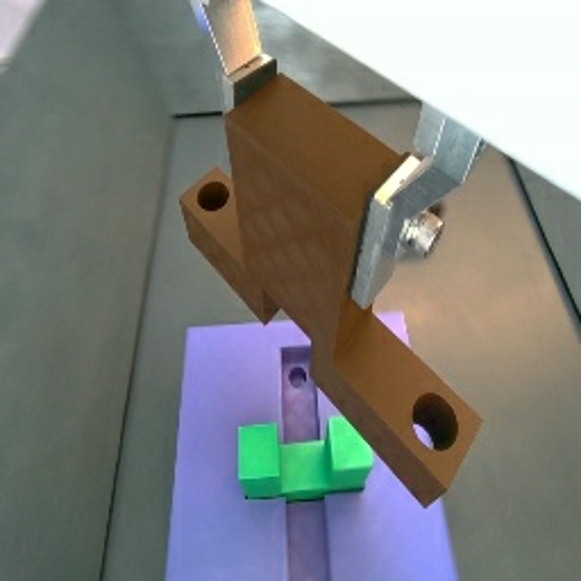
farther-by pixel [219, 257] vs pixel [371, 332] - 4.2 cm
farther-by pixel [171, 361] vs pixel [207, 26] - 29.0 cm
pixel [278, 318] distance from lens - 44.0 cm
viewer distance to pixel [48, 71] - 44.4 cm
